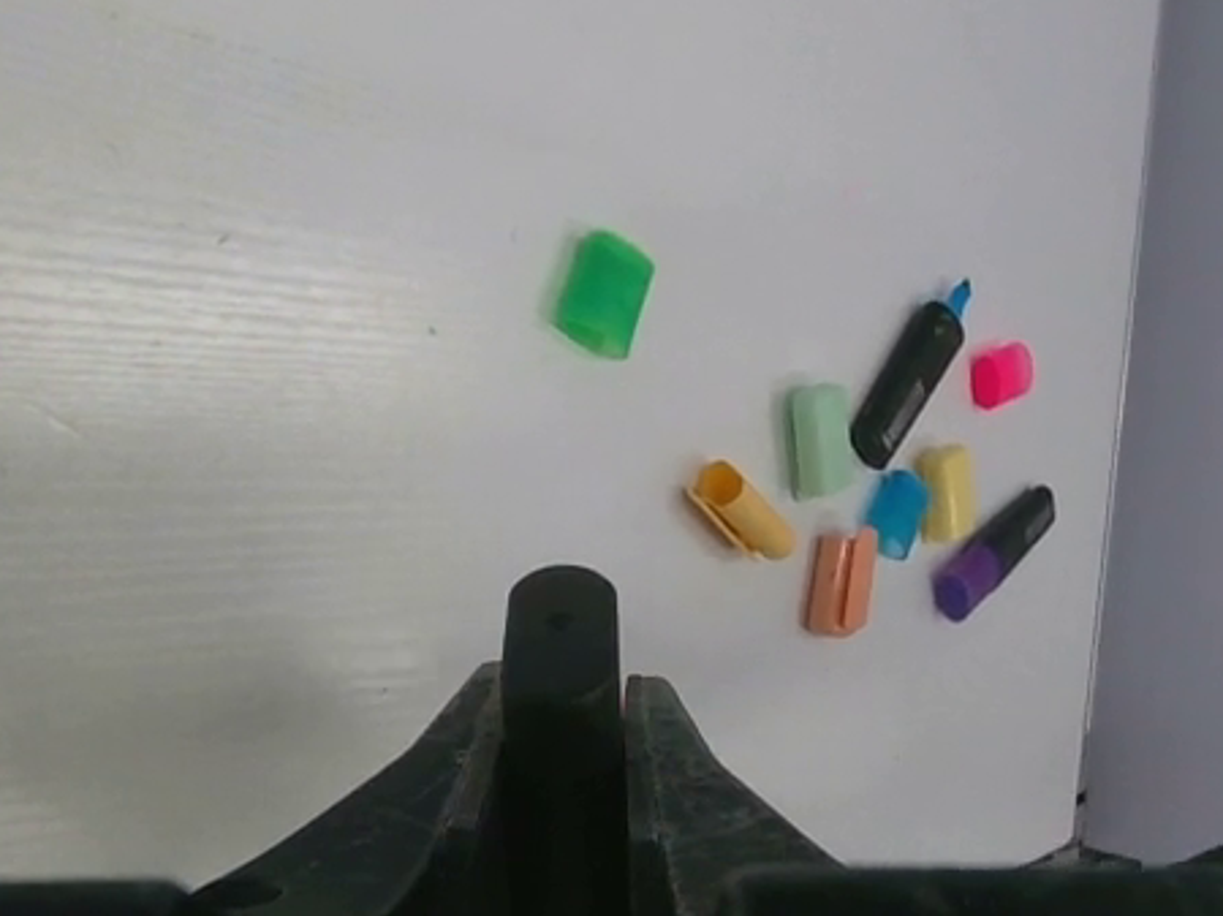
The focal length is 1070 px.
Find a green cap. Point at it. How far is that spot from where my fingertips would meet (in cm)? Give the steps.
Where the fingertips would meet: pixel (577, 688), depth ≈ 14.9 cm
Green cap: pixel (601, 297), depth ≈ 31.3 cm
Ahead = object depth - fingertip depth = 31.3 - 14.9 = 16.4 cm
Right of the fingertips ≈ 0.1 cm
Down from the fingertips ≈ -9.7 cm
Straight-line distance = √(ahead² + right² + down²) = √(16.4² + 0.1² + (-9.7)²) = 19.1 cm
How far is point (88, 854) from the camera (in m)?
0.24
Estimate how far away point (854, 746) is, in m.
0.46
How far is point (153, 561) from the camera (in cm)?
24.3
